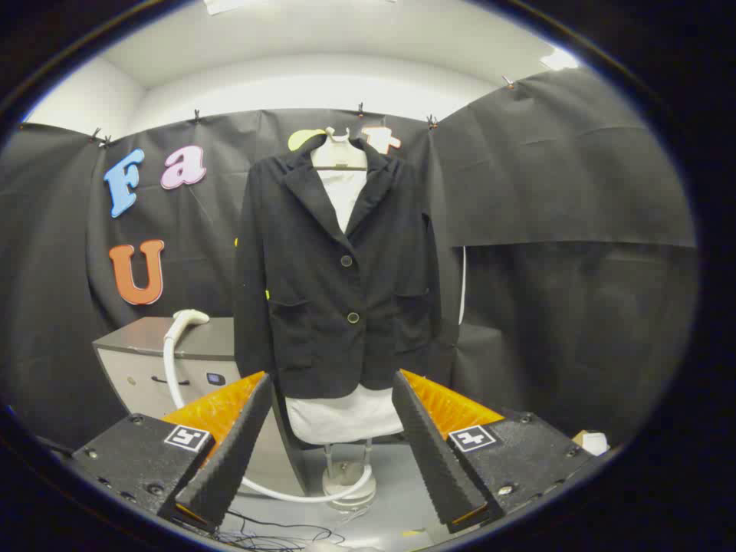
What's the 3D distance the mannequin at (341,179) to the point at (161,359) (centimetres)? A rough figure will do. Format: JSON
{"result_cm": 62}

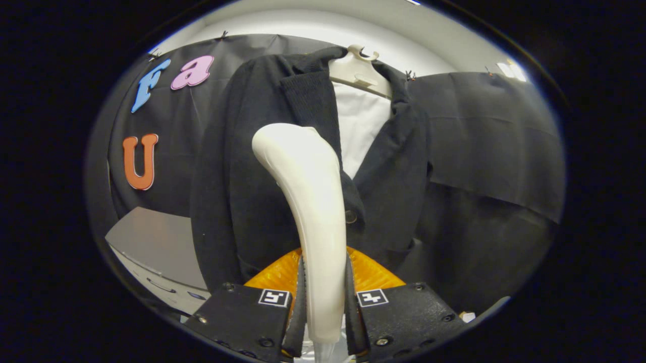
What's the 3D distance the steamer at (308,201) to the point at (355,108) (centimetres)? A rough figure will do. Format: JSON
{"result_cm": 19}

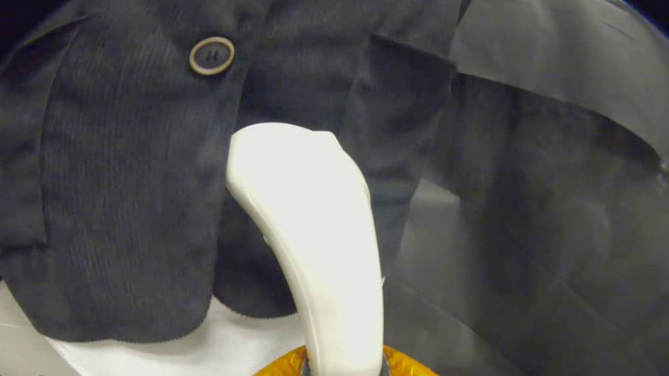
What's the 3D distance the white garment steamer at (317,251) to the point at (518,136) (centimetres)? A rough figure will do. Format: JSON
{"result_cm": 60}

